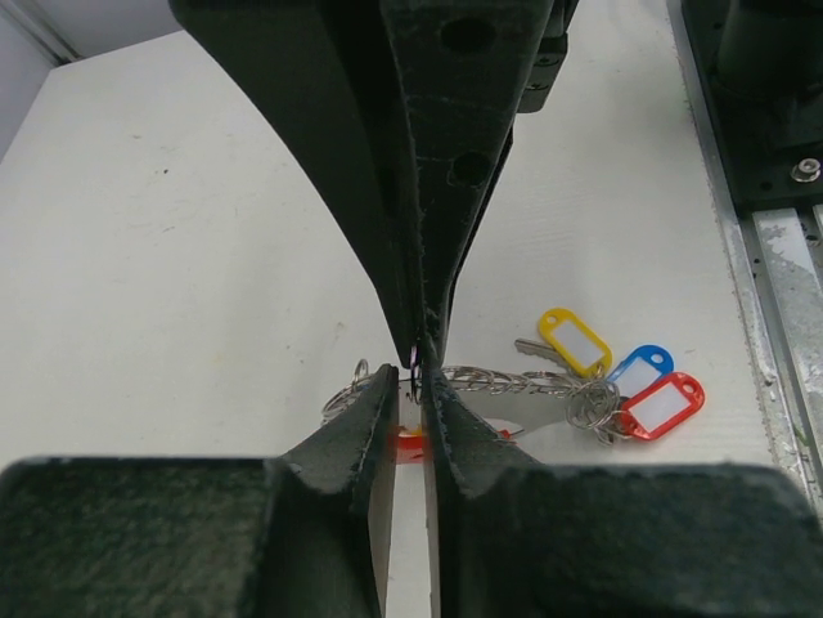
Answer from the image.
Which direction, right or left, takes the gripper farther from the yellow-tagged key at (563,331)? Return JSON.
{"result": "left"}
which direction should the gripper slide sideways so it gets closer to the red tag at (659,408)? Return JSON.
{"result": "right"}
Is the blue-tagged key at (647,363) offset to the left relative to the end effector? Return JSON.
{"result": false}
